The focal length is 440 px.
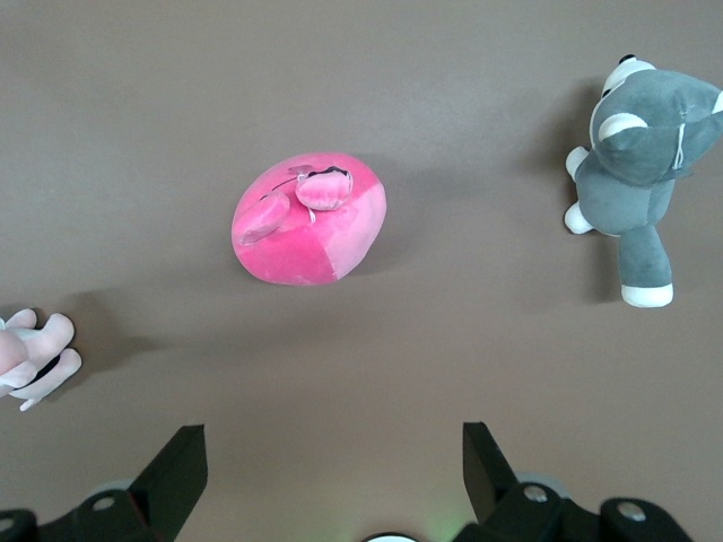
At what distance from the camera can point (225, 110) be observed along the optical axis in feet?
1.835

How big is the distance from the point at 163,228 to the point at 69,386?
0.287 m

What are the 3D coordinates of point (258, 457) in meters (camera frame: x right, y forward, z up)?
(-0.161, 0.661, -0.282)

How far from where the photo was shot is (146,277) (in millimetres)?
607

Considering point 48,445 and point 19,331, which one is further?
point 48,445

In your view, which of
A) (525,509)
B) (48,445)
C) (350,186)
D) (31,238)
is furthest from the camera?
(48,445)

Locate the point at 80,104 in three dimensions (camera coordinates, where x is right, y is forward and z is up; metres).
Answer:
(-0.368, 0.561, 0.218)

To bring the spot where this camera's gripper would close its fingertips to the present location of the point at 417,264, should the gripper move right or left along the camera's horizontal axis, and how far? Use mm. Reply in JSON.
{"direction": "right", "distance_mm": 83}

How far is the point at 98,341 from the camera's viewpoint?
0.628 m

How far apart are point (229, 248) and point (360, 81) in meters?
0.279

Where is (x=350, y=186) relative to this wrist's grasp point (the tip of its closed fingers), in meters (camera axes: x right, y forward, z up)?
(-0.002, 0.248, 0.141)

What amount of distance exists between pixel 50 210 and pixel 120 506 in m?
0.630

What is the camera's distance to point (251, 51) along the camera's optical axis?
544mm

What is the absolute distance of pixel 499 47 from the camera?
0.537m

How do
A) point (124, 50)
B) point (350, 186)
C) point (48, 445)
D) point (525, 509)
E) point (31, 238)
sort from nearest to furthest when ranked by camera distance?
point (525, 509) → point (350, 186) → point (124, 50) → point (31, 238) → point (48, 445)

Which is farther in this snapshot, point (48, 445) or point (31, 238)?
point (48, 445)

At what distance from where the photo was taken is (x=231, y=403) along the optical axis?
644mm

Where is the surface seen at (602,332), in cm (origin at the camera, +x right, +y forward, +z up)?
(33.4, 60.8, -8.4)

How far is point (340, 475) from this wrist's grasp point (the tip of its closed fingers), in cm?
56.0

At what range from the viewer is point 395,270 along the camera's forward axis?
1.962 feet

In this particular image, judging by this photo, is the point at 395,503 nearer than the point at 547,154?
No

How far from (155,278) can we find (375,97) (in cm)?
38.6

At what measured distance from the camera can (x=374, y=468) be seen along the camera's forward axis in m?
0.660

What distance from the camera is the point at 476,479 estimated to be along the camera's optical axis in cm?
13.5

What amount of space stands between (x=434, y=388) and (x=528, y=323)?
0.162m

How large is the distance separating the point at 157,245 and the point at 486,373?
1.620ft

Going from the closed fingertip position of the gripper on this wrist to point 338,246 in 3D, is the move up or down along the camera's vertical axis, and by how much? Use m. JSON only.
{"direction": "up", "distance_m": 0.087}
